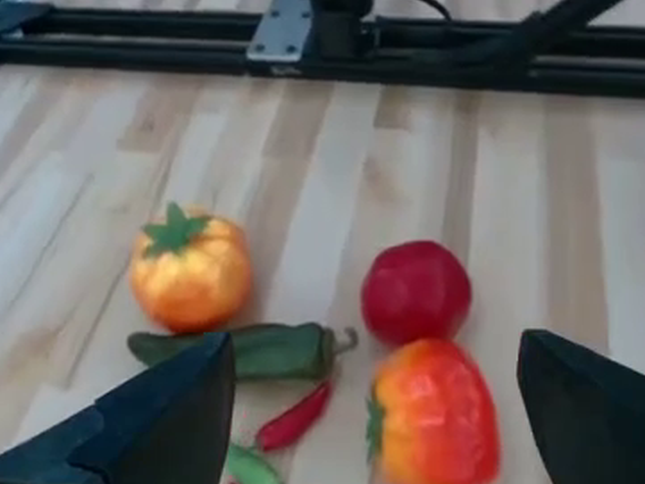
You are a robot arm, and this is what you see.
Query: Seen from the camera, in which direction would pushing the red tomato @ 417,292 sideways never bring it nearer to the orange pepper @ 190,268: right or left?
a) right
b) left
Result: a
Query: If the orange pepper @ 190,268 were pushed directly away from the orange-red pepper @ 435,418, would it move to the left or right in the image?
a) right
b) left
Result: b
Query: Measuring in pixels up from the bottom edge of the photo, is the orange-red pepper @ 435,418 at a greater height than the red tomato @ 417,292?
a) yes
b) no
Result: b
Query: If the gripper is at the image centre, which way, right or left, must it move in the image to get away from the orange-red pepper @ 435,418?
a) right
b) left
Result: b
